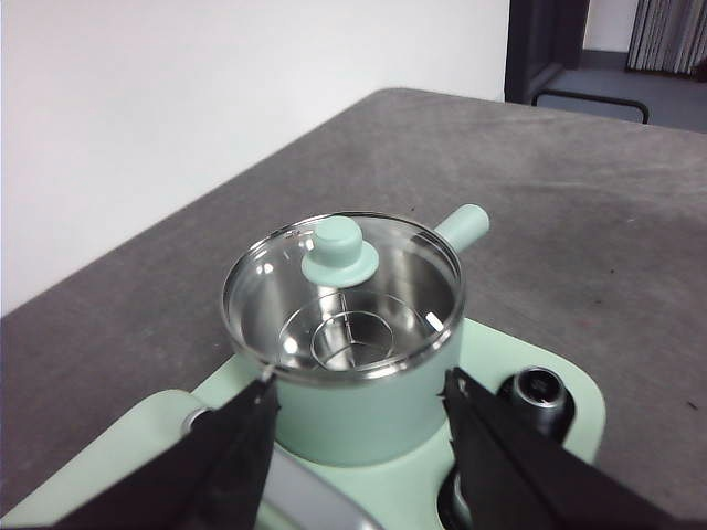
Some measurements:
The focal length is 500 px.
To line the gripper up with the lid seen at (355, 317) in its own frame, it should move 0.2 inches to the left and 3.8 inches down.
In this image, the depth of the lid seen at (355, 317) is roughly 14.8 inches.
